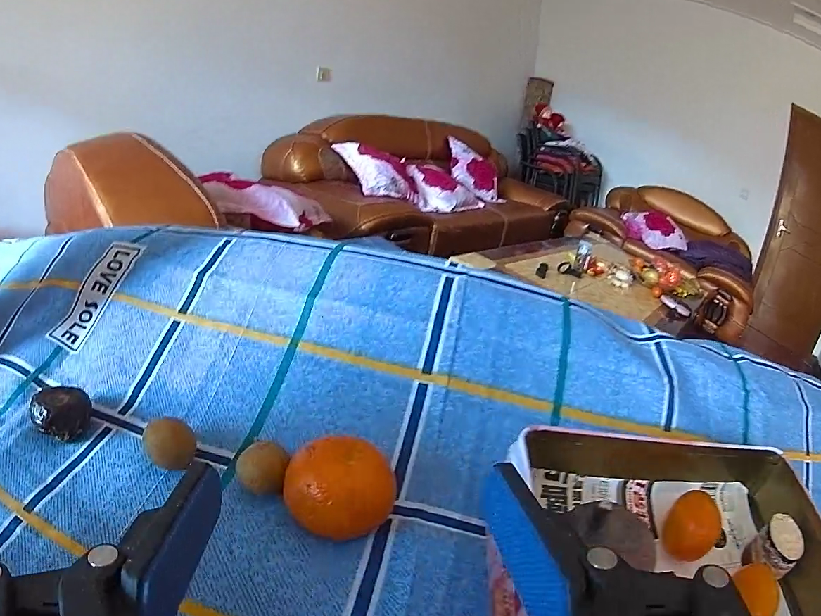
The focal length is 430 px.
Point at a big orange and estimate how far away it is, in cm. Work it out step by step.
Location: (339, 486)
Edges: (283, 488), (397, 488)
Apparent span = 397 - 283 = 114 px
Actual span ~ 4.7 cm
Distance from the camera = focal length * actual span / apparent span = 430 * 4.7 / 114 = 17.7 cm
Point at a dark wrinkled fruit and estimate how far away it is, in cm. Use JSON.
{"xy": [61, 412], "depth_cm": 18.9}
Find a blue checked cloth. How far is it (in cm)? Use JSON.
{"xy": [415, 327], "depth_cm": 25.0}
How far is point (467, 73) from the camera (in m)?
2.89
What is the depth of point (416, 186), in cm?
219.3
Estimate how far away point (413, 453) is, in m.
0.22
